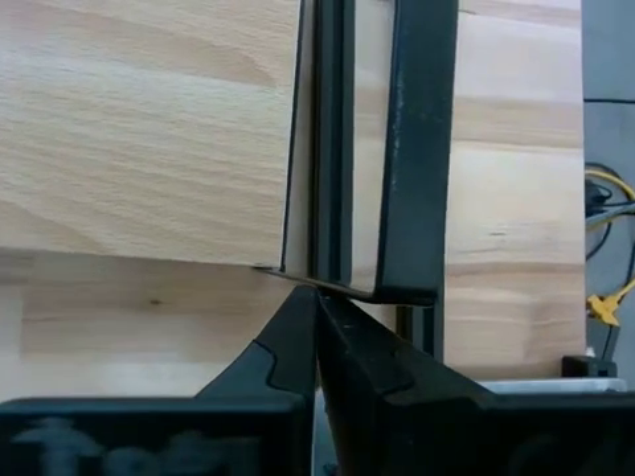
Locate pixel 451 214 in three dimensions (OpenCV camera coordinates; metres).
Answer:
(0.081, -0.014, 0.268)

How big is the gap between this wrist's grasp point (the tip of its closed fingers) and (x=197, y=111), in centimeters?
12.9

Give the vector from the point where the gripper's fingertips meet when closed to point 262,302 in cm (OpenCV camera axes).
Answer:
(-3.3, 1.8, 13.0)

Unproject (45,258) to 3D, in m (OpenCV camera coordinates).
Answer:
(-0.143, 0.011, 0.214)

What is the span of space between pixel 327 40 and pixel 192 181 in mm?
122

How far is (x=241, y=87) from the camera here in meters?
0.20

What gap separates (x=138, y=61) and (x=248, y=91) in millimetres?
52

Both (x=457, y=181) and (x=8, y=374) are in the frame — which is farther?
(x=457, y=181)

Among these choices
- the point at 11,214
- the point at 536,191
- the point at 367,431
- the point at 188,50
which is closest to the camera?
the point at 367,431

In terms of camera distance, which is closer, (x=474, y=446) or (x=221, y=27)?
(x=474, y=446)

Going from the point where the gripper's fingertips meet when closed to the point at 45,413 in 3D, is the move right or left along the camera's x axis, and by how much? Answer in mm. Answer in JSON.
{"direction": "left", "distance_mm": 23}

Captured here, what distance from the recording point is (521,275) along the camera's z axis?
0.907 feet

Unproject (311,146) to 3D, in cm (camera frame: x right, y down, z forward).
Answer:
(-0.4, -5.5, 25.4)

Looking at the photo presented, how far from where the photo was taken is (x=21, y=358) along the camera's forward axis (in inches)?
8.22

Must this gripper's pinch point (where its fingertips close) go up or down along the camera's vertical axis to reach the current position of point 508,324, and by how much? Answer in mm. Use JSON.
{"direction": "down", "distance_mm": 36}

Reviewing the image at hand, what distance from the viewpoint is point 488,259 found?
271 millimetres

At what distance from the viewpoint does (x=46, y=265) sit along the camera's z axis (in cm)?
21.4

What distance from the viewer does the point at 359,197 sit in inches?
9.97

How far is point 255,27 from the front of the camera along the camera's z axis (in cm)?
20.4

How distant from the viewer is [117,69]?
18.7 cm

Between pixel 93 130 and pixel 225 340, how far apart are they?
126mm

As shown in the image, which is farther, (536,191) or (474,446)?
(536,191)

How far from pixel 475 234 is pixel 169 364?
0.20 m

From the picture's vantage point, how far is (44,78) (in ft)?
0.59

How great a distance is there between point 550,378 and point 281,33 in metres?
0.26

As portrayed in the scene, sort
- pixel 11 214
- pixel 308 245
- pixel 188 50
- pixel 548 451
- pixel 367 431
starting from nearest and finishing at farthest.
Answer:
1. pixel 548 451
2. pixel 367 431
3. pixel 11 214
4. pixel 188 50
5. pixel 308 245

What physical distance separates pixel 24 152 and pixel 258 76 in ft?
0.36
